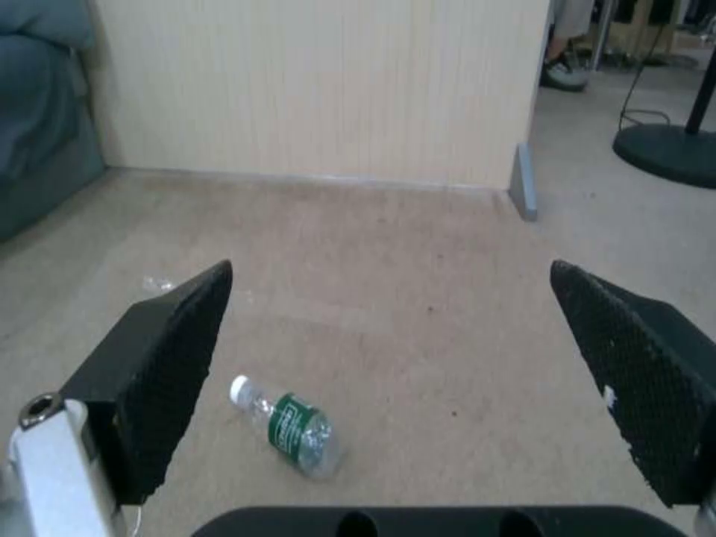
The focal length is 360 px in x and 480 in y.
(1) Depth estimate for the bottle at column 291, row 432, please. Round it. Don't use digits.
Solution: forty-six centimetres
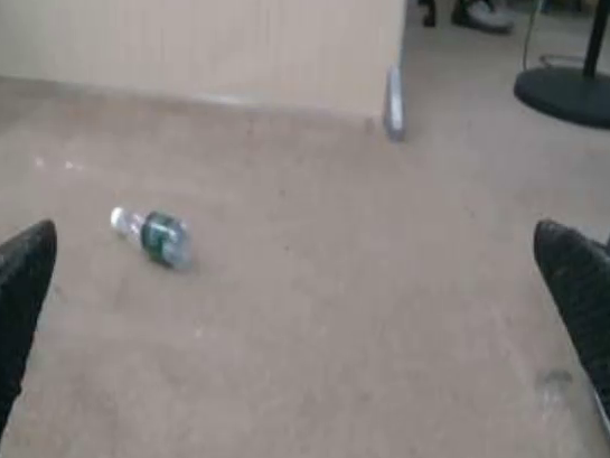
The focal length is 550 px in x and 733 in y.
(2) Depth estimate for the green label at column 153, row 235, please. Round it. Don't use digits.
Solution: ninety centimetres
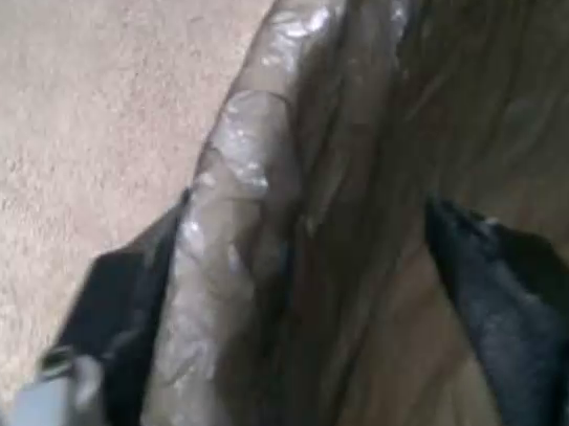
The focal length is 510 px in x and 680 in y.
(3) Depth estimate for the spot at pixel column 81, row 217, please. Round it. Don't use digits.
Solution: thirty-six centimetres
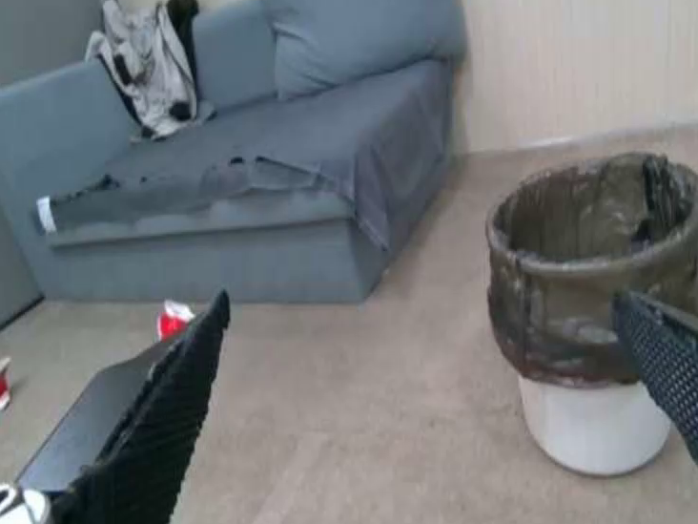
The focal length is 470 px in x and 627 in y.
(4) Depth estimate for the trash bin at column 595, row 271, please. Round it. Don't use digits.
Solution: forty-eight centimetres
